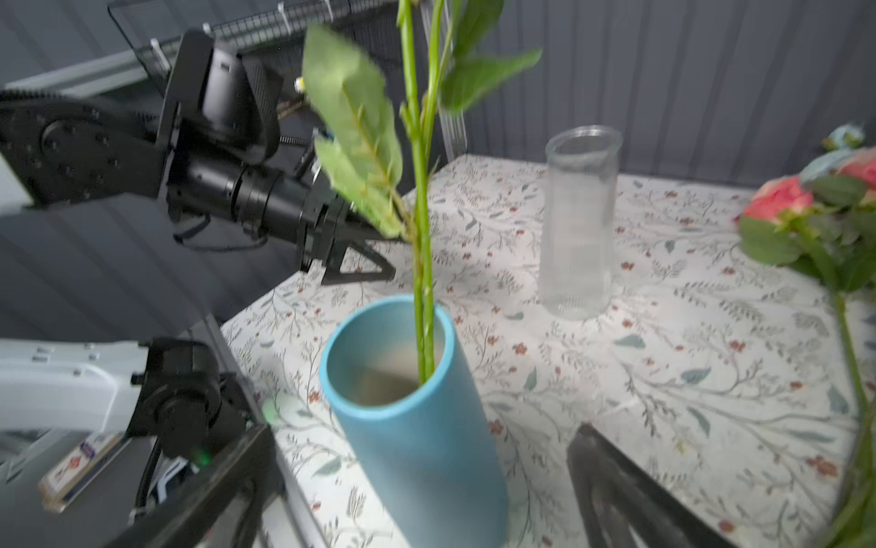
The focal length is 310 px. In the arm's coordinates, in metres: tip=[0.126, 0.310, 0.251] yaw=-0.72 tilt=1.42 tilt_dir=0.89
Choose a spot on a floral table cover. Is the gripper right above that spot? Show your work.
Floral table cover: at (704, 373)
Spot straight below the gripper: below the picture
Gap right in the picture ≈ 0.236 m
Gap up in the picture ≈ 0.142 m
Picture right, in the arm's axes = (cos(yaw), sin(yaw)) = (cos(-0.72), sin(-0.72)) = (0.752, -0.659)
Picture up, in the arm's axes = (-sin(yaw), cos(yaw)) = (0.659, 0.752)
Move = gap right × picture right + gap up × picture up = 0.236 × (0.752, -0.659) + 0.142 × (0.659, 0.752) = (0.271, -0.049) m
New position = tip + move = (0.126, 0.310) + (0.271, -0.049) = (0.397, 0.261) m
Length of the move = √(0.271² + (-0.049)²) = 0.275 m
Lined up (within 0.02 m)? 0.275 ≥ 0.02, so no
